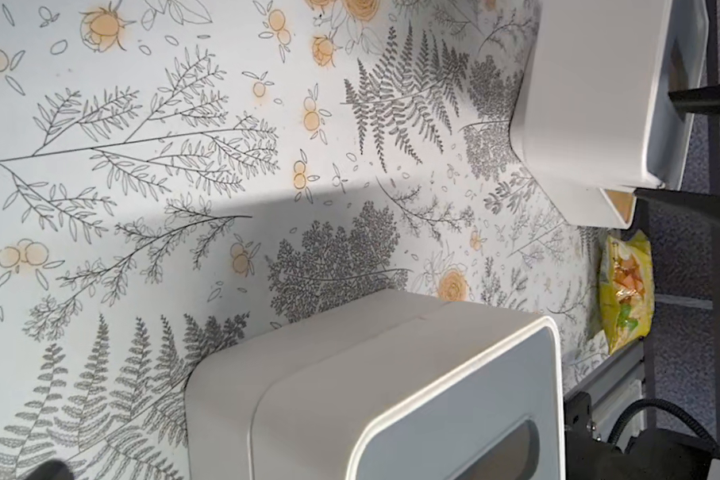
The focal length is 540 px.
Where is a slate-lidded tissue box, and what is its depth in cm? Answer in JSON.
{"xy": [376, 427], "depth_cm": 20.2}
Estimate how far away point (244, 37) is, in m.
0.305
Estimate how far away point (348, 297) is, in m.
0.363
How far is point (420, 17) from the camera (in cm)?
41.8
